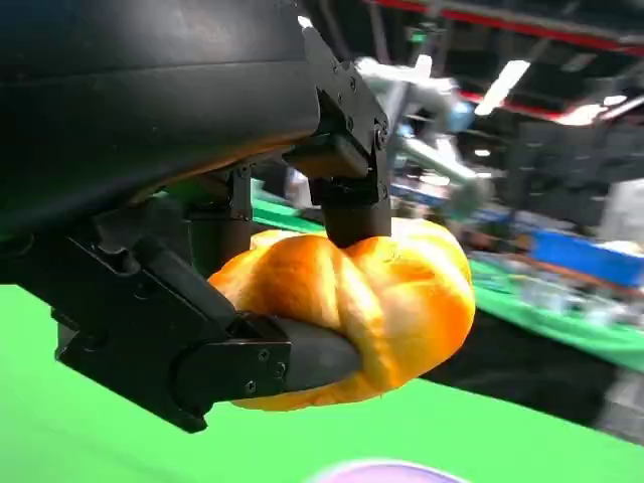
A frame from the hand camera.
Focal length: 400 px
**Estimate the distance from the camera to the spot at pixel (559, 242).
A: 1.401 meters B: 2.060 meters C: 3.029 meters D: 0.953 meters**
D

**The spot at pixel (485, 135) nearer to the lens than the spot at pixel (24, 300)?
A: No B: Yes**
A

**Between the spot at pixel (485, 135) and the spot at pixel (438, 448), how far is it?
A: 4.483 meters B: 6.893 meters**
A

